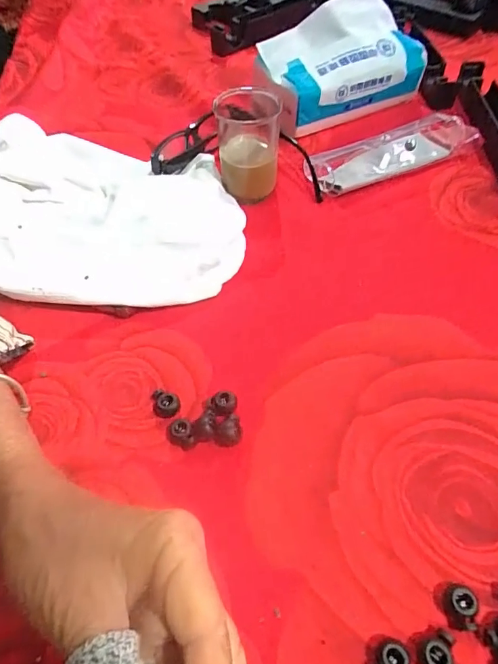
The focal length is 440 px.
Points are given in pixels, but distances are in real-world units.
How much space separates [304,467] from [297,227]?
206 millimetres

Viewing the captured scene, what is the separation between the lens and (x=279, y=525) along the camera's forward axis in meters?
0.247

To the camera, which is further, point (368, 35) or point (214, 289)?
point (368, 35)

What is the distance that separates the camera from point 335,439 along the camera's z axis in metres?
0.273

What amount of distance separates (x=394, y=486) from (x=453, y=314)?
0.450 ft

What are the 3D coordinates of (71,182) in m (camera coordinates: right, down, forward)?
(-0.152, -0.128, 0.381)

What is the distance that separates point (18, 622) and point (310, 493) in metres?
0.163

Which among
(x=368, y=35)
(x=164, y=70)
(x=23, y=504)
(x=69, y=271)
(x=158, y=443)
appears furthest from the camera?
(x=164, y=70)

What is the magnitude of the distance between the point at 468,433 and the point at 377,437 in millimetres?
55

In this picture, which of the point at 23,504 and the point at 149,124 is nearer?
the point at 23,504

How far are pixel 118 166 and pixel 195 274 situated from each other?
13.9 centimetres

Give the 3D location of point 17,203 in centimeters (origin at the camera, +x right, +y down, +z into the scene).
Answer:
(-18.7, -10.4, 35.8)

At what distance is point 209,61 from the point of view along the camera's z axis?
1.824 feet

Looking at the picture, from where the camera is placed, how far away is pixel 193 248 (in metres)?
0.331

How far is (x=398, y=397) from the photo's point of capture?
28.5cm

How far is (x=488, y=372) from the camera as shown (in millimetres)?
293

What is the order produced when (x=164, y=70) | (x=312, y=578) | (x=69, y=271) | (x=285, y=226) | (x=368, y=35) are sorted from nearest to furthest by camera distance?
(x=312, y=578), (x=69, y=271), (x=285, y=226), (x=368, y=35), (x=164, y=70)

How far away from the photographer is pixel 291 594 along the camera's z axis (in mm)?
229

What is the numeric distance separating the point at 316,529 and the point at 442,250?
23.6cm

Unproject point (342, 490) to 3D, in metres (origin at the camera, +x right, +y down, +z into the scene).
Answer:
(0.053, 0.091, 0.255)

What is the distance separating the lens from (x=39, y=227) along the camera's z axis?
13.89 inches

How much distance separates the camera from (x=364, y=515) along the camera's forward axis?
246 mm

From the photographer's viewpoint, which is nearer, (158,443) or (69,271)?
(158,443)
